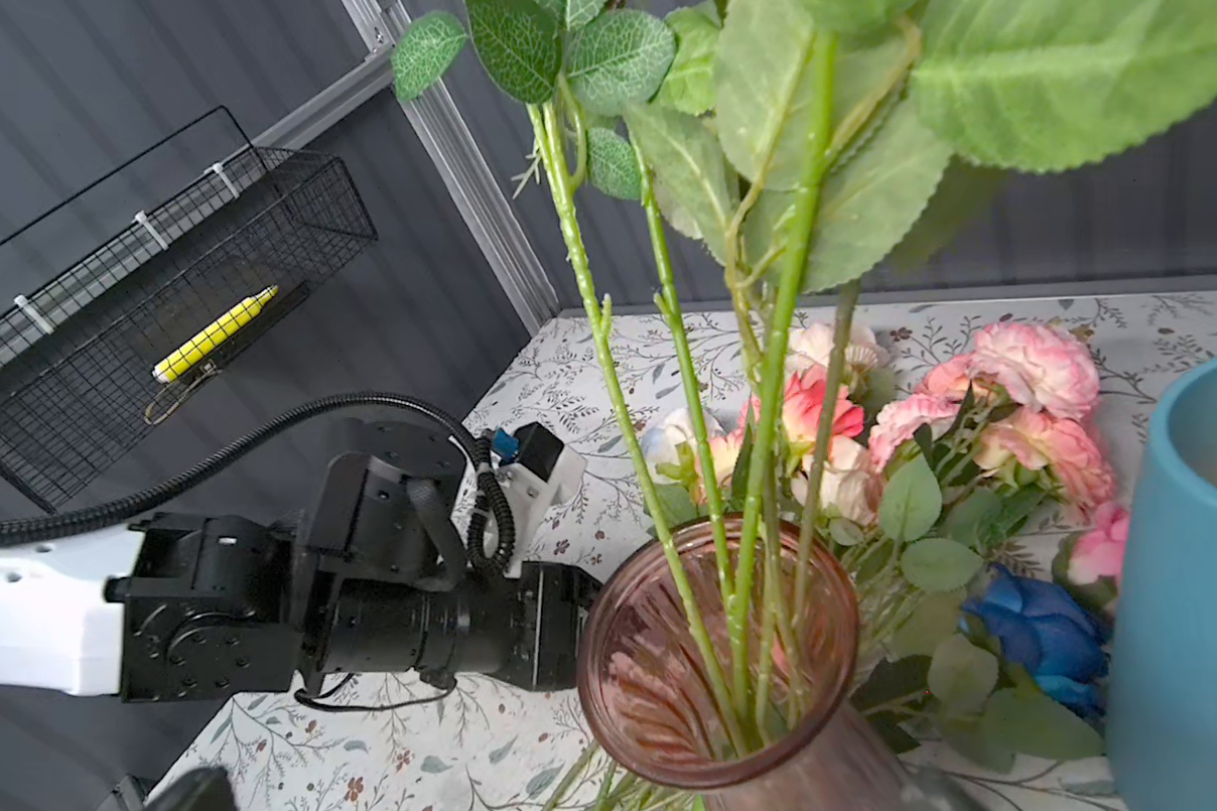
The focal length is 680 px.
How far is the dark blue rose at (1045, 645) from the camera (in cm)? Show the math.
Real size ≈ 3.9 cm
Endpoints: (1025, 669), (1079, 606)
Size in the image = √((1079 − 1025)² + (669 − 606)²) = 83 px
Depth = focal length × real size / size in the image = 680 × 3.9 / 83 = 32.0 cm
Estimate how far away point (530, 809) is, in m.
0.467
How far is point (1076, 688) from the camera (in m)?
0.323
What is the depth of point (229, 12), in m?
0.746
